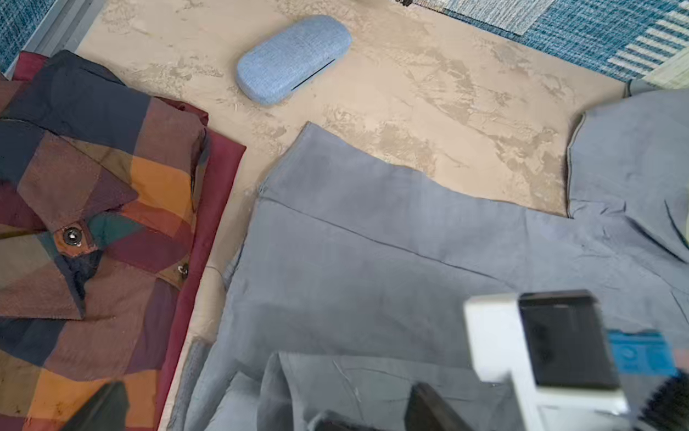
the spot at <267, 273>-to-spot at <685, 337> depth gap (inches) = 6.7
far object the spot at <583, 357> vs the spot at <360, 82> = spot at <360, 82>
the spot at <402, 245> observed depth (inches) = 16.2
